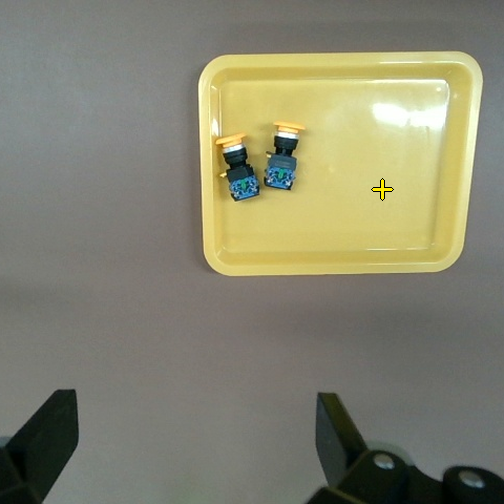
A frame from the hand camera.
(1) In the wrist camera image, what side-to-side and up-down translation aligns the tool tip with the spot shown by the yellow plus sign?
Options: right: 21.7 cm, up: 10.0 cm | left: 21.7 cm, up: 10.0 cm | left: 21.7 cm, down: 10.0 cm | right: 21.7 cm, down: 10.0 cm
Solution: right: 21.7 cm, up: 10.0 cm
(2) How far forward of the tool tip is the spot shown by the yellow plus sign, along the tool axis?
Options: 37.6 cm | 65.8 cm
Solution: 37.6 cm
